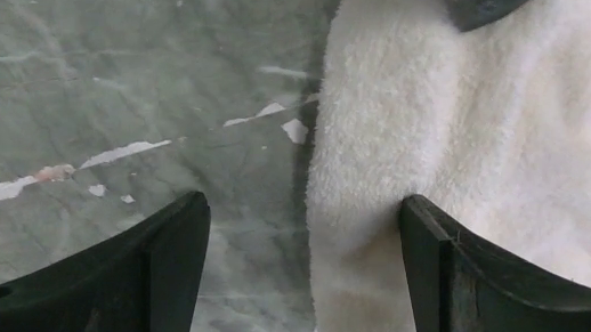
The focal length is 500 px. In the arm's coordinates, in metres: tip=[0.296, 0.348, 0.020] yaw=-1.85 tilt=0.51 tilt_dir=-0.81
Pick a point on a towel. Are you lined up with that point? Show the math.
Towel: at (587, 122)
Going straight down, the gripper lands at: (294, 185)
Gap right in the image ≈ 0.091 m
Gap up in the image ≈ 0.019 m
Image right, in the arm's axes = (cos(yaw), sin(yaw)) = (cos(-1.85), sin(-1.85)) = (-0.276, -0.961)
Image up, in the arm's axes = (-sin(yaw), cos(yaw)) = (0.961, -0.276)
Move = gap right × image right + gap up × image up = 0.091 × (-0.276, -0.961) + 0.019 × (0.961, -0.276) = (-0.007, -0.093) m
Target = tip + move = (0.296, 0.348) + (-0.007, -0.093) = (0.289, 0.255) m
Distance to move = √((-0.007)² + (-0.093)²) = 0.093 m
Lined up (within 0.02 m)? 0.093 ≥ 0.02, so no
